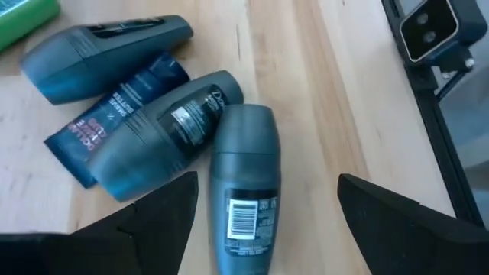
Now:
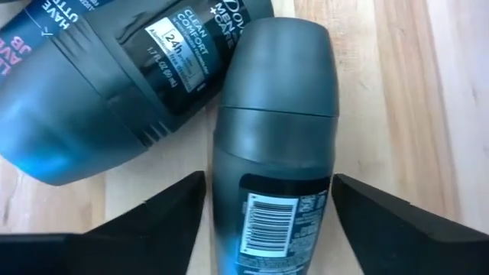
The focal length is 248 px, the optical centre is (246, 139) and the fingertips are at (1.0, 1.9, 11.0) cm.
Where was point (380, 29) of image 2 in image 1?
[313, 96]
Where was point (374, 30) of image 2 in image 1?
[309, 97]
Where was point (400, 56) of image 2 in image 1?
[328, 112]
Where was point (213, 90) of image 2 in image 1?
[208, 143]
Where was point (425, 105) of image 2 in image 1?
[346, 140]
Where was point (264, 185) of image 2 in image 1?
[237, 193]
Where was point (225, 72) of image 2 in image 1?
[214, 134]
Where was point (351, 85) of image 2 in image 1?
[296, 132]
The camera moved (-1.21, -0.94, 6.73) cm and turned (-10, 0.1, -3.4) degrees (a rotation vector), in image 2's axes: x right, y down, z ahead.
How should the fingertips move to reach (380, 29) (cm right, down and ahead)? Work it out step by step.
In image 1: (313, 96)
Lens distortion: small
Corrected for the turn = (313, 96) rotated by (10, -0.1, 3.4) degrees = (319, 54)
Parallax in x = 319 - 380 = -61 px
Pixels from centre = 319 - 246 = 73 px
Depth = (focal length * move right - pixels from centre * move ahead) / parallax = (248 * (-1.21) - 73 * 6.73) / (-61) = (-300.08 - 491.29) / (-61) = -791.37 / (-61) = 13.0 cm
Right of the camera = (x - centre x) * depth / focal length = (380 - 246) * 13.0 / 248 = 7.0 cm
Down from the camera = (y - centre y) * depth / focal length = (29 - 139) * 13.0 / 248 = -5.8 cm
From the fingertips = (right, down, depth) - fingertips = (7.0, -5.8, 13.0) - (1.0, 1.9, 11.0) = (6.0, -7.7, 2.0) cm
Between the fingers? no
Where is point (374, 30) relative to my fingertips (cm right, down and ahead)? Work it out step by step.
In image 1: (309, 97)
Lens distortion: small
Corrected for the turn = (309, 97) rotated by (10, -0.1, 3.4) degrees = (315, 55)
Parallax in x = 315 - 374 = -59 px
Pixels from centre = 315 - 246 = 69 px
Depth = (focal length * move right - pixels from centre * move ahead) / parallax = (248 * (-1.21) - 69 * 6.73) / (-59) = (-300.08 - 464.37) / (-59) = -764.45 / (-59) = 13.0 cm
Right of the camera = (x - centre x) * depth / focal length = (374 - 246) * 13.0 / 248 = 6.7 cm
Down from the camera = (y - centre y) * depth / focal length = (30 - 139) * 13.0 / 248 = -5.7 cm
From the fingertips = (right, down, depth) - fingertips = (6.7, -5.7, 13.0) - (1.0, 1.9, 11.0) = (5.7, -7.6, 2.0) cm
Between the fingers? no
